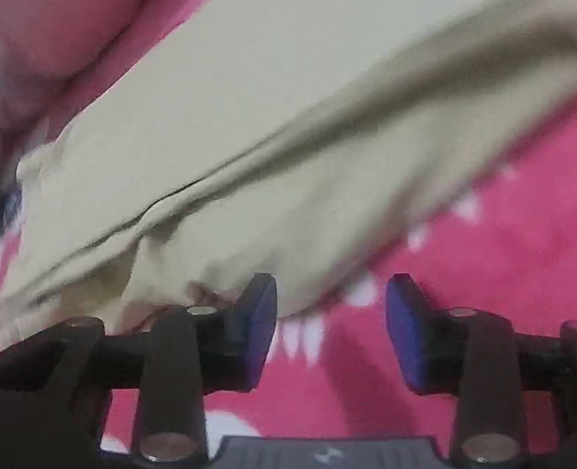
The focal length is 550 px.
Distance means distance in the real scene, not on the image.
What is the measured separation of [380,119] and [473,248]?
0.055 m

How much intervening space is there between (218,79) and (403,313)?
223 millimetres

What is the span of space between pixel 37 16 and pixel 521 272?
52.2 cm

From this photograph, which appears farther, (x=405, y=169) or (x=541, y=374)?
(x=405, y=169)

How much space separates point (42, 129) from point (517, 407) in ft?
2.496

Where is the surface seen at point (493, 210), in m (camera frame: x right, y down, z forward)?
(0.060, -0.006, 0.153)

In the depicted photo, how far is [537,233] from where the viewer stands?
0.459ft

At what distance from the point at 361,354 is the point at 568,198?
0.263ft

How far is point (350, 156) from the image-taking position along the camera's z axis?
0.185 m

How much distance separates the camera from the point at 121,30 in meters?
0.581

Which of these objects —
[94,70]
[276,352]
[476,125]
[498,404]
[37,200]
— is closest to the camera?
[498,404]

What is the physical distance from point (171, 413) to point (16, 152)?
0.831 m

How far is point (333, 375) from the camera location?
177 millimetres

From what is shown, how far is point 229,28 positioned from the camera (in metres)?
0.319

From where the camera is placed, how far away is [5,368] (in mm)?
74

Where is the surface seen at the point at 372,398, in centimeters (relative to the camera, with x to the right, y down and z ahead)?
(2.5, 5.1, 16.2)

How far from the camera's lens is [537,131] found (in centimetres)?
15.0

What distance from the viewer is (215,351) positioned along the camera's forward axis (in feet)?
0.299

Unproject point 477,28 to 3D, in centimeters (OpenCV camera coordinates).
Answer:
(5.7, -6.1, 15.0)

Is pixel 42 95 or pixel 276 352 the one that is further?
pixel 42 95

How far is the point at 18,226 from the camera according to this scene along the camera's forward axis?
2.007 feet

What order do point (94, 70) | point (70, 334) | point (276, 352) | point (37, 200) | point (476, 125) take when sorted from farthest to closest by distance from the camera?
point (94, 70) > point (37, 200) > point (276, 352) > point (476, 125) > point (70, 334)

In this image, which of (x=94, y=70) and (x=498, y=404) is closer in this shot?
(x=498, y=404)
